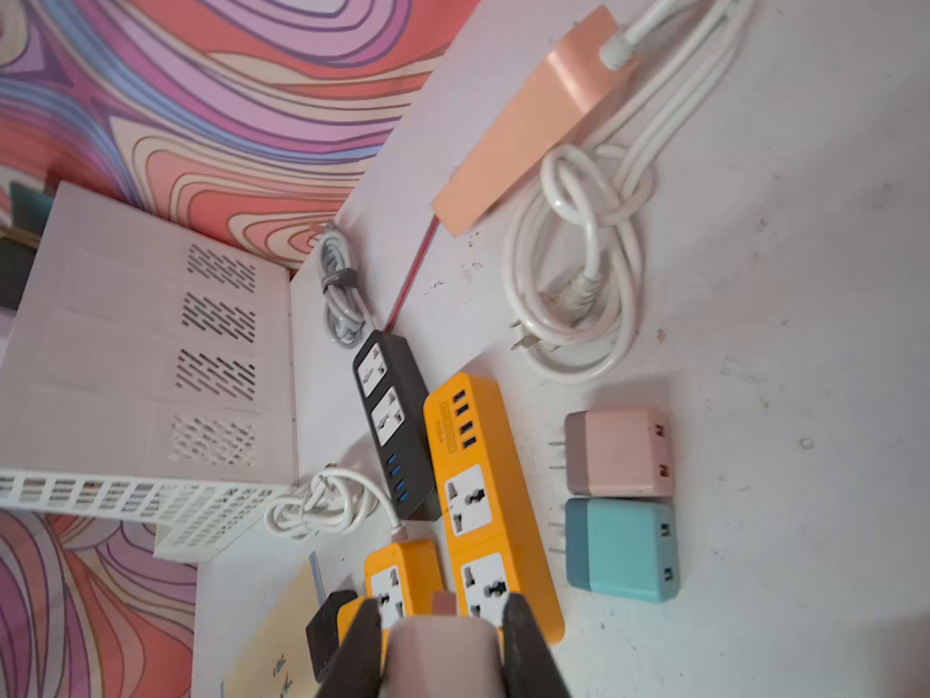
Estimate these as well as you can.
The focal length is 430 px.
lens-to-white plug at (438, 679) distance - 7.1 centimetres
the pink charger at (615, 451) camera range - 22.0 centimetres
the pink charger at (615, 451) width across - 5.2 centimetres
the teal charger at (619, 549) measured width - 5.2 centimetres
the teal charger at (619, 549) observed depth - 20.9 centimetres
